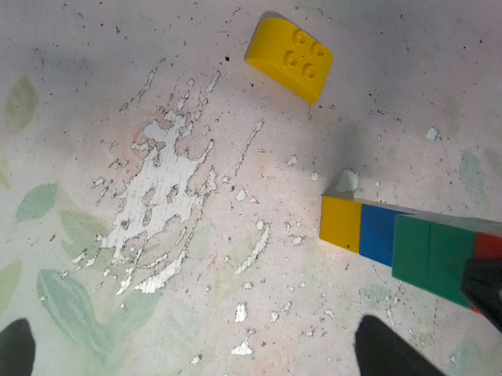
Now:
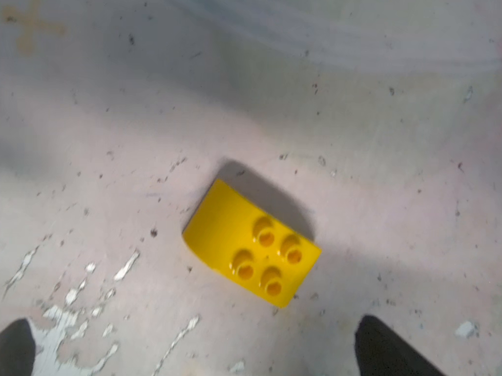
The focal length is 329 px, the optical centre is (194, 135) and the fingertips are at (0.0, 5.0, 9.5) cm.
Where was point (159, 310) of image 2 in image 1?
[237, 115]
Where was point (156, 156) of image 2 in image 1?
[223, 6]
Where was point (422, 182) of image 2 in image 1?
[382, 26]
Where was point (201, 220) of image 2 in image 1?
[257, 41]
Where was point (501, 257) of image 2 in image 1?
[441, 80]
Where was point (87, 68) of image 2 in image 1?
out of view
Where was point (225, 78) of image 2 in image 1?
out of view
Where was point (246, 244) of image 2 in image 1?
[290, 47]
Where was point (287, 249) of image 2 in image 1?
[315, 49]
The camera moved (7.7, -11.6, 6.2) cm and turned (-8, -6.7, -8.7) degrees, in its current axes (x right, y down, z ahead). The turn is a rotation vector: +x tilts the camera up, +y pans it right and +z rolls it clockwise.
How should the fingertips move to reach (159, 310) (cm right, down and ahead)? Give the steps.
Same point in image 1: (237, 115)
Lens distortion: small
Corrected for the turn = (237, 115) rotated by (8, 6.7, 8.7) degrees = (284, 77)
Disparity in y = 77 - 310 = -233 px
Pixels from centre = 77 - 135 = -58 px
Depth = (focal length · move down - pixels from centre · move ahead) / disparity = (329 · (-11.6) - (-58) · 6.2) / (-233) = (-3816.4 - (-359.6)) / (-233) = -3456.8 / (-233) = 14.8 cm
Right of the camera ≈ -1.5 cm
Down from the camera ≈ 7.3 cm
Offset = (right, down, depth) - fingertips = (-1.5, 7.3, 14.8) - (0.0, 5.0, 9.5) = (-1.5, 2.3, 5.3) cm
If I closed now, would that point be between the fingertips? no
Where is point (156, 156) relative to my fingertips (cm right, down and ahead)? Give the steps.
Same point in image 1: (223, 6)
Lens distortion: small
Corrected for the turn = (223, 6) rotated by (8, 6.7, 8.7) degrees = (290, -44)
Disparity in y = -44 - 156 = -200 px
Pixels from centre = -44 - 135 = -179 px
Depth = (focal length · move down - pixels from centre · move ahead) / disparity = (329 · (-11.6) - (-179) · 6.2) / (-200) = (-3816.4 - (-1109.8)) / (-200) = -2706.6 / (-200) = 13.5 cm
Right of the camera = (x - centre x) · depth / focal length = (156 - 194) · 13.5 / 329 = -1.6 cm
Down from the camera = (y - centre y) · depth / focal length = (156 - 135) · 13.5 / 329 = 0.9 cm
Offset = (right, down, depth) - fingertips = (-1.6, 0.9, 13.5) - (0.0, 5.0, 9.5) = (-1.6, -4.1, 4.0) cm
If I closed now, would that point be between the fingertips? no
